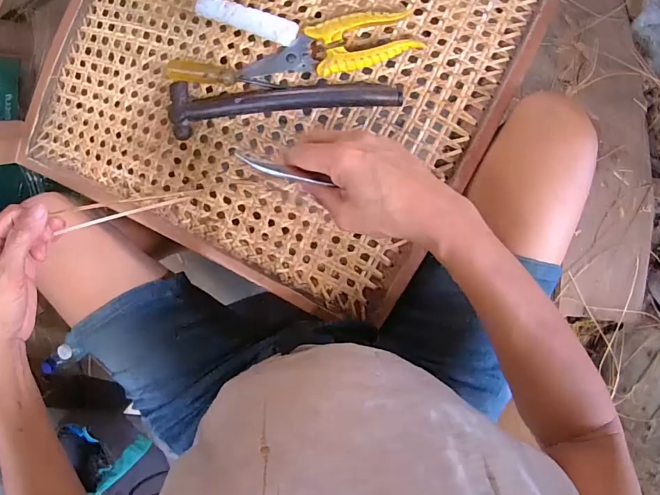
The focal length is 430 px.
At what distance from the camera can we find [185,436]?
43.0cm

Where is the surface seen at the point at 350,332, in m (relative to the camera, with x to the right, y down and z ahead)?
(0.020, 0.081, 0.407)

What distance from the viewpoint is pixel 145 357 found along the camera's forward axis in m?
0.418

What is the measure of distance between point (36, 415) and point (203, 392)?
19.6 cm

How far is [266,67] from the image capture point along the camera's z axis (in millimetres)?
389

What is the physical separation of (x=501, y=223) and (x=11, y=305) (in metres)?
0.412

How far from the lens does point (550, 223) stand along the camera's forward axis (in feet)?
1.167

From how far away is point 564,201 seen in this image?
349mm

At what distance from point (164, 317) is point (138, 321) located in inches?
1.17

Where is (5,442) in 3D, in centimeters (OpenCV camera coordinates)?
(-25.6, 14.3, 24.0)

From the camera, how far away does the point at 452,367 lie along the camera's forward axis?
0.413 meters

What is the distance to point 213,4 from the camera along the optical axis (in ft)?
1.168

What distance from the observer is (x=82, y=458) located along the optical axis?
0.642 metres

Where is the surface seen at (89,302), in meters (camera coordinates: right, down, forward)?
(-0.270, 0.053, 0.427)

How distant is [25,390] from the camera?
0.272 meters
